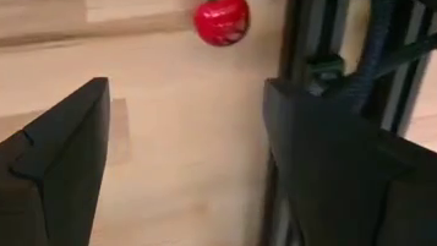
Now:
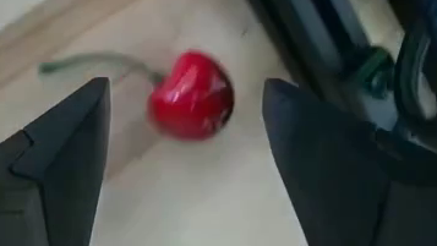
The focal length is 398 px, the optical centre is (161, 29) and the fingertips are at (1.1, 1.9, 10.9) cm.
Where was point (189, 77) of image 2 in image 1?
[228, 9]
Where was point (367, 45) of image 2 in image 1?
[337, 54]
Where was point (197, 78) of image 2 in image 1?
[231, 12]
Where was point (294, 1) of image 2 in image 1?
[313, 5]
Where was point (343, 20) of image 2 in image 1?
[333, 33]
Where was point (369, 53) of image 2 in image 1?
[334, 58]
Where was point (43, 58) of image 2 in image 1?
out of view
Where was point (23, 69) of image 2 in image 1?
out of view
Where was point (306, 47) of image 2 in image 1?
[302, 33]
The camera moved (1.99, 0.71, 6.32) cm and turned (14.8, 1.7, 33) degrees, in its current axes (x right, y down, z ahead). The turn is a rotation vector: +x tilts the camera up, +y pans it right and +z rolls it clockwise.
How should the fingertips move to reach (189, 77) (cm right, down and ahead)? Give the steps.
Match in image 1: (228, 9)
Lens distortion: small
Without the rotation = (228, 9) rotated by (-14.8, -1.7, -33) degrees = (224, 77)
Disparity in x = 224 - 189 = 35 px
Pixels from centre = 224 - 161 = 63 px
Depth = (focal length * move right - pixels from centre * move ahead) / disparity = (398 * 1.99 - 63 * 6.32) / 35 = (792.02 - 398.16) / 35 = 393.86 / 35 = 11.3 cm
Right of the camera = (x - centre x) * depth / focal length = (189 - 161) * 11.3 / 398 = 0.8 cm
Down from the camera = (y - centre y) * depth / focal length = (77 - 29) * 11.3 / 398 = 1.4 cm
From the fingertips = (right, down, depth) - fingertips = (0.8, 1.4, 11.3) - (1.1, 1.9, 10.9) = (-0.3, -0.5, 0.4) cm
If I closed now, would that point be between the fingertips? maybe
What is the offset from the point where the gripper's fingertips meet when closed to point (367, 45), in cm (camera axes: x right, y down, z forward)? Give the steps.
Match in image 1: (337, 54)
Lens distortion: small
Without the rotation = (337, 54) rotated by (-14.8, -1.7, -33) degrees = (340, 55)
Disparity in x = 340 - 367 = -27 px
Pixels from centre = 340 - 161 = 179 px
Depth = (focal length * move right - pixels from centre * move ahead) / disparity = (398 * 1.99 - 179 * 6.32) / (-27) = (792.02 - 1131.28) / (-27) = -339.26 / (-27) = 12.6 cm
Right of the camera = (x - centre x) * depth / focal length = (367 - 161) * 12.6 / 398 = 6.5 cm
Down from the camera = (y - centre y) * depth / focal length = (45 - 29) * 12.6 / 398 = 0.5 cm
From the fingertips = (right, down, depth) - fingertips = (6.5, 0.5, 12.6) - (1.1, 1.9, 10.9) = (5.4, -1.4, 1.7) cm
If I closed now, would that point be between the fingertips? no
